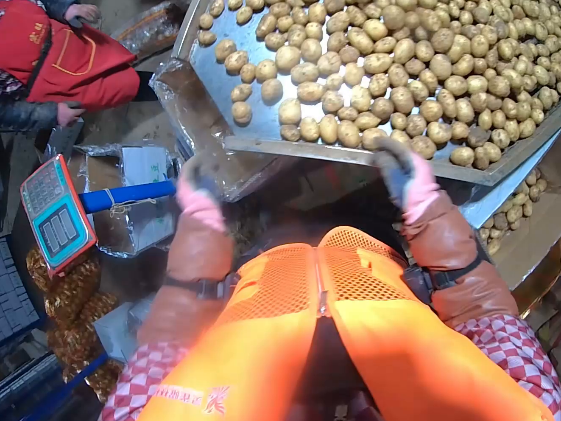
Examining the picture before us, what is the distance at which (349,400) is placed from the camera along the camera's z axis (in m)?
0.134

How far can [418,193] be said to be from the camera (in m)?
0.335

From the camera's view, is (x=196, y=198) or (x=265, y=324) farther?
(x=196, y=198)

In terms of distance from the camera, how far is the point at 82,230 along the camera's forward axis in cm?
45.0

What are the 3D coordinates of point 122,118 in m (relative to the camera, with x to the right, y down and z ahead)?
(-1.040, -0.570, 1.396)

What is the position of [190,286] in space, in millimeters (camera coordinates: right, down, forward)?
(-148, 125, 398)

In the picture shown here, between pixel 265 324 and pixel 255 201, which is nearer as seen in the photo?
pixel 265 324

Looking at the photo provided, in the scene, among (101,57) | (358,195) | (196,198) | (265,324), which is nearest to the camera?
(265,324)

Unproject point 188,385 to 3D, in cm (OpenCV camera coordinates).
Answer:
(-7.9, 14.9, 17.4)

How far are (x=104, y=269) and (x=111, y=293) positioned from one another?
0.923ft

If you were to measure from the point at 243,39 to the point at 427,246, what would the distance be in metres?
0.559

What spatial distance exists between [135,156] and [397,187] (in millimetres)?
889

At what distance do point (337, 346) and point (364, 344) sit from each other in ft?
0.072

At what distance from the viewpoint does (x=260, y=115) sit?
1.733 feet

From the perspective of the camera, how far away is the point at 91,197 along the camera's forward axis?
559mm

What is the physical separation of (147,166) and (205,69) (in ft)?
1.806

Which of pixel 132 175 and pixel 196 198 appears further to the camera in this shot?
pixel 132 175

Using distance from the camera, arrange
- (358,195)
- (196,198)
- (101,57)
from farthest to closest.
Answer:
(358,195) → (101,57) → (196,198)

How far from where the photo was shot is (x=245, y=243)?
137.7cm

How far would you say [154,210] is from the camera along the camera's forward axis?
0.993 m

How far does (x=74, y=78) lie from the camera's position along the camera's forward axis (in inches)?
25.67

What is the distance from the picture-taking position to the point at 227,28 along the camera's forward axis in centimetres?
49.8

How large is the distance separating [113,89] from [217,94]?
68.6 centimetres
